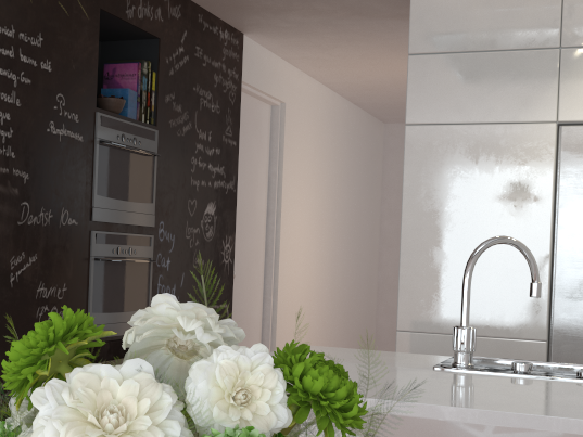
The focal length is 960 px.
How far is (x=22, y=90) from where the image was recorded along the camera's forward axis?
352 cm

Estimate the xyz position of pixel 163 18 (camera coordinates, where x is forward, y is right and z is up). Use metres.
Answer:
(4.63, -0.62, 0.96)

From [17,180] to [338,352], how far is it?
1339 millimetres

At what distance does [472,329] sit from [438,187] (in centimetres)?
151

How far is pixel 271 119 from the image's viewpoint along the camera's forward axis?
21.0 ft

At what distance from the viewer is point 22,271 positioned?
3.54 meters

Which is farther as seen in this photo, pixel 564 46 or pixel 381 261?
pixel 381 261

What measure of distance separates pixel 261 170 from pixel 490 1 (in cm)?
233

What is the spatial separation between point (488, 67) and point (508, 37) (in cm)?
15

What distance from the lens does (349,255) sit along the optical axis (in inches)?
317

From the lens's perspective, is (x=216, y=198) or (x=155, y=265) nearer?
(x=155, y=265)

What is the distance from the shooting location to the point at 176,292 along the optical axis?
15.9 ft

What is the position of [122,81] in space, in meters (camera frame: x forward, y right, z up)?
(4.49, -0.79, 0.64)

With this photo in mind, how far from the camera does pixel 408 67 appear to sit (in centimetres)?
436

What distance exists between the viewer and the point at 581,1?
4.15 meters

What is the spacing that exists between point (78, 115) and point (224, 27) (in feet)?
5.44

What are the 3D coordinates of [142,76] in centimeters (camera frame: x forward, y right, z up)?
(450, -70, 67)

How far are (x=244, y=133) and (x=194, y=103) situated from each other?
3.24 feet

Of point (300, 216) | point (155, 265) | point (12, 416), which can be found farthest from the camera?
point (300, 216)

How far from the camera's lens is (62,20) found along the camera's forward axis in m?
3.78

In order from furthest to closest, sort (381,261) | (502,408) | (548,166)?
1. (381,261)
2. (548,166)
3. (502,408)

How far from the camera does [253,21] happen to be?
534 centimetres

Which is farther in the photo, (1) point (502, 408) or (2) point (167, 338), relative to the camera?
(1) point (502, 408)
